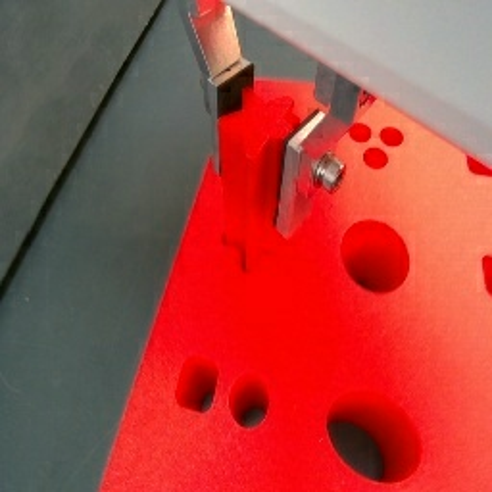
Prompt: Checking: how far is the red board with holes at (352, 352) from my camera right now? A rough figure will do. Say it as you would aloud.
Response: fourteen centimetres

